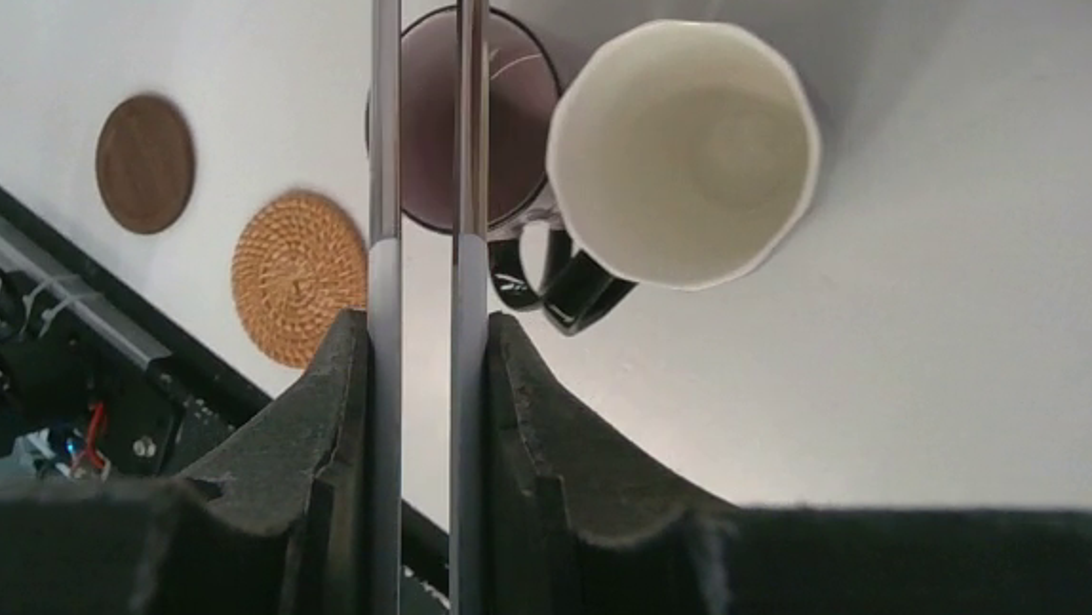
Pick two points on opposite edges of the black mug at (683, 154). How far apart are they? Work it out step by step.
Physical size ≈ 8.2 cm
Edges: (682, 287), (685, 21)
Apparent size = √((685 - 682)² + (287 - 21)²) = 266 px
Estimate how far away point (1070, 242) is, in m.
0.292
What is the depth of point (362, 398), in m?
0.101
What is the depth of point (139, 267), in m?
0.546
